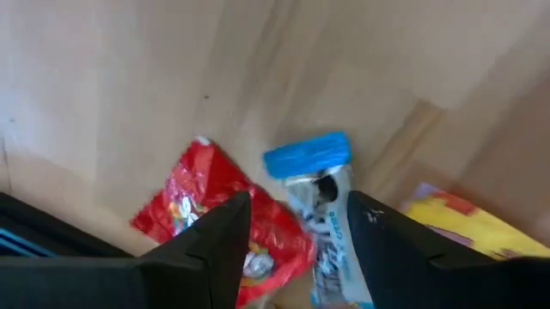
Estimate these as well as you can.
Along the camera's viewing axis, the spot at (279, 157) is 116 millimeters out.
Comparing the spot at (131, 285) with the spot at (534, 237), the nearer to the camera is the spot at (131, 285).
The direct distance between the spot at (131, 285) and the spot at (146, 111) works out to 110 millimeters.
The segment joining the spot at (352, 158) and the spot at (534, 237) has a length of 81 millimeters.
The camera is separated from the spot at (352, 158) by 115 millimeters.
For the spot at (354, 209) versus the spot at (146, 111), the deeper object is the spot at (146, 111).
